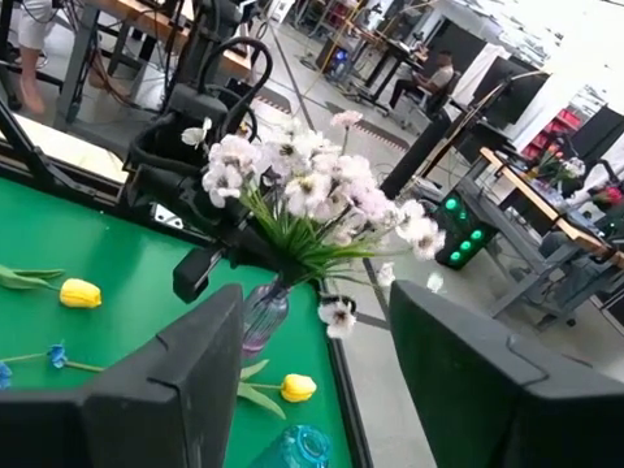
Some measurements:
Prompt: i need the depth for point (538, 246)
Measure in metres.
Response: Its depth is about 3.37 metres.

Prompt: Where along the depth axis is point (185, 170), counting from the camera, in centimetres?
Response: The camera is 44 centimetres from point (185, 170).

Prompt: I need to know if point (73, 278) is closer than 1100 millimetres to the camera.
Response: Yes.

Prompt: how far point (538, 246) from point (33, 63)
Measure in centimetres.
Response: That's roughly 354 centimetres.

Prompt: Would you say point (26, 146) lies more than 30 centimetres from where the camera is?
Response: Yes.

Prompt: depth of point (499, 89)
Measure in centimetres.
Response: Roughly 385 centimetres from the viewpoint.

